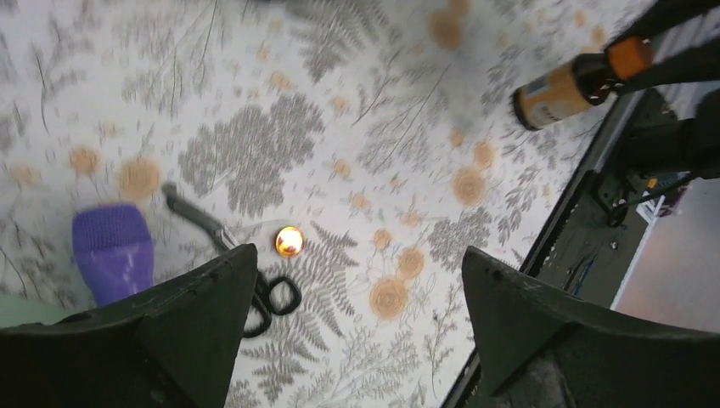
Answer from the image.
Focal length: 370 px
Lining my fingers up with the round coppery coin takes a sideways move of six centimetres left.
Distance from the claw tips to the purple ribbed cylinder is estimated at eighteen centimetres.
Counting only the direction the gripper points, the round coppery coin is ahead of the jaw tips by ten centimetres.
